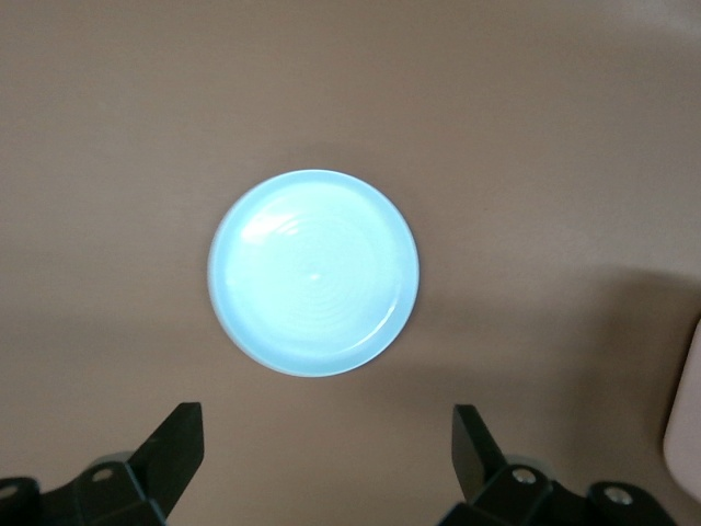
the blue plate at (x=313, y=272) observed depth (cm): 40
the spot at (x=389, y=300) z-depth (cm): 39
the spot at (x=239, y=434) distance from lens (cm): 40
the spot at (x=338, y=352) distance from viewpoint (cm): 39
estimated 3D distance, the blue plate at (x=313, y=272) to the spot at (x=386, y=63) (cm): 21
the spot at (x=405, y=238) range from camera (cm): 39
